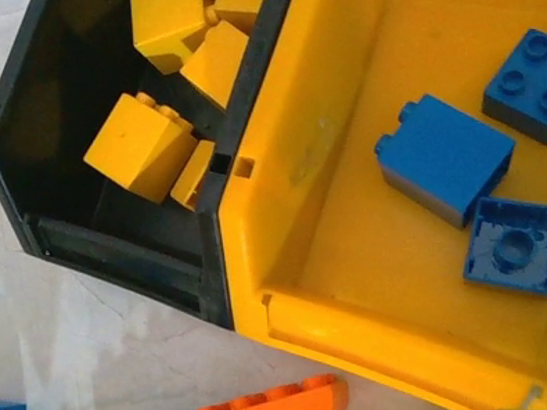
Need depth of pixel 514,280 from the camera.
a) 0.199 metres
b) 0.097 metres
a
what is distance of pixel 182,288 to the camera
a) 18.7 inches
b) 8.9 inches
b
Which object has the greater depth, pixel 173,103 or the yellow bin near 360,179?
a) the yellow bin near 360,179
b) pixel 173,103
b
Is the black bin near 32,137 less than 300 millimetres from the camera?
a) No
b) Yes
b
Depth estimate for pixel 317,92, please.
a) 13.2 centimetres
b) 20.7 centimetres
b
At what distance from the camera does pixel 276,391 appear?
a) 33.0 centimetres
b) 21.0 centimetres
b
